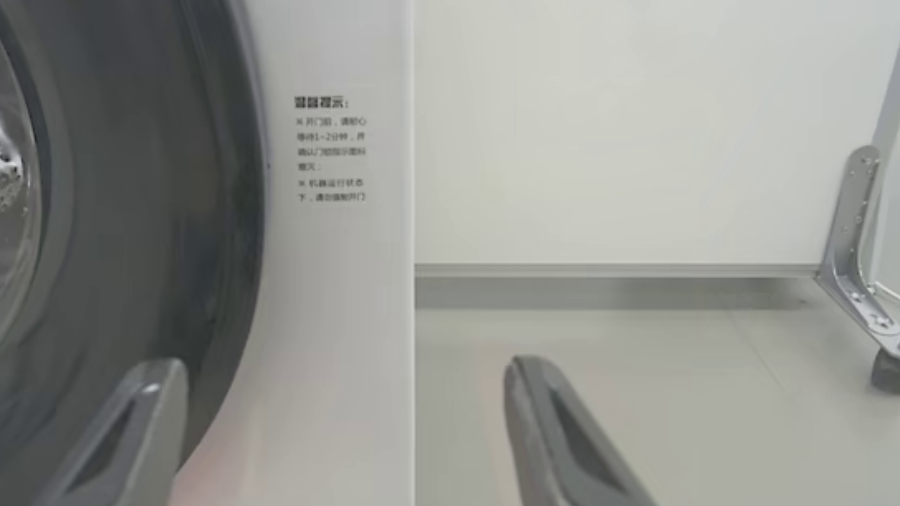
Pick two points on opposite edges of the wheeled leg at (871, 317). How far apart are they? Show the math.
Physical size ≈ 26.4 cm
Edges: (841, 185), (888, 392)
Size in pixels = sqrt((888 - 841)^2 + (392 - 185)^2) = 212 px
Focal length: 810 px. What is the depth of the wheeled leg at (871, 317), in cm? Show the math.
Distance = focal length * physical size / size in pixels = 810 * 26.4 / 212 = 100.9 cm
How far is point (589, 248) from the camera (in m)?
1.052
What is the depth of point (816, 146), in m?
0.976
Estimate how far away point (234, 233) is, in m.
0.352
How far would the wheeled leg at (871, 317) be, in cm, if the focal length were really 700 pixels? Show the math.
Distance = focal length * physical size / size in pixels = 700 * 26.4 / 212 = 87.2 cm
